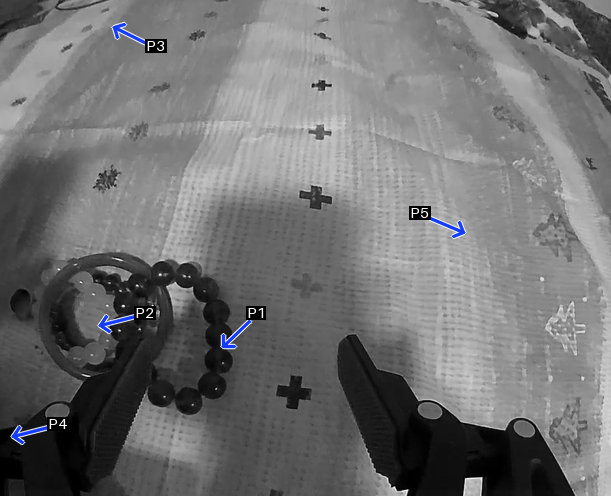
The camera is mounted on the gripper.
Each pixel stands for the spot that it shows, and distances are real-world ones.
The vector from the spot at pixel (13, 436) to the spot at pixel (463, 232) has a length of 23.9 cm.
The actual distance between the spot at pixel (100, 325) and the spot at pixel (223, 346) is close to 7.2 cm.
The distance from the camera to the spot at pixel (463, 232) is 20.7 cm.
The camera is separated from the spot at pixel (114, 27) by 33.9 cm.
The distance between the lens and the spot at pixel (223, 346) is 16.0 cm.
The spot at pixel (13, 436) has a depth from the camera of 5.2 cm.
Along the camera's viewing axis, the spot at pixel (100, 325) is 16.0 cm out.
